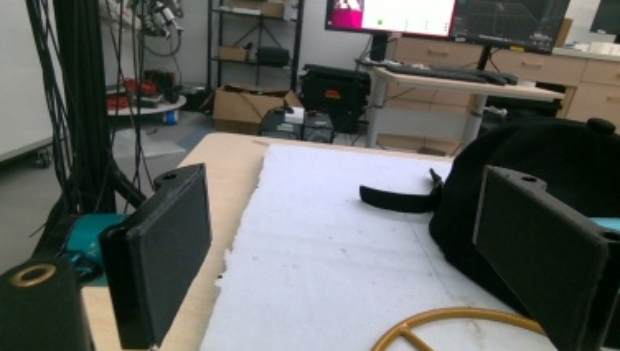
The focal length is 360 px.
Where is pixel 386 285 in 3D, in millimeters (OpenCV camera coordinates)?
(48, 70, 227)

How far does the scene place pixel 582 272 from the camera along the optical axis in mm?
67

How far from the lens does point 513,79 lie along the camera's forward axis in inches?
66.86

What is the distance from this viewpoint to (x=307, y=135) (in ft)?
5.874

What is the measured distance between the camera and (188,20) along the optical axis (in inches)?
121.75

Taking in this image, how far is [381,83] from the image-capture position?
1.860 m

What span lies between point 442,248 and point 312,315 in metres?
0.123

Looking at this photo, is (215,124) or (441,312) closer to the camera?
(441,312)

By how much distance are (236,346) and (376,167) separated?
0.289 m

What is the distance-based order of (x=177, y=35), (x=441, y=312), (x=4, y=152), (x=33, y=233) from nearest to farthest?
1. (x=441, y=312)
2. (x=33, y=233)
3. (x=4, y=152)
4. (x=177, y=35)

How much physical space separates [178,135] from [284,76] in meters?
1.198

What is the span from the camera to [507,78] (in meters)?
1.728

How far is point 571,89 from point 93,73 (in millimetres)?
2987

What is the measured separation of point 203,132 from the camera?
8.711 ft

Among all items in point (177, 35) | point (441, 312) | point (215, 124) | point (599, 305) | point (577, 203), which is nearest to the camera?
point (599, 305)

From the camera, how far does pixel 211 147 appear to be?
1.571 ft

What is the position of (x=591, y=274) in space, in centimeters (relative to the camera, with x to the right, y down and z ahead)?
(5.2, 1.8, 6.6)

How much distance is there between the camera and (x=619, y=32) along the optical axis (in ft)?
8.719

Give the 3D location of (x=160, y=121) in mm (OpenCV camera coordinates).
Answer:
(-1168, -426, 2781)

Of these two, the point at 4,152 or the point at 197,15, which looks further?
the point at 197,15

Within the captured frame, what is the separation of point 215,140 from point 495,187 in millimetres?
452

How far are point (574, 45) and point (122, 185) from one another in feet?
10.348

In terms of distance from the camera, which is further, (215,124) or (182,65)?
(182,65)
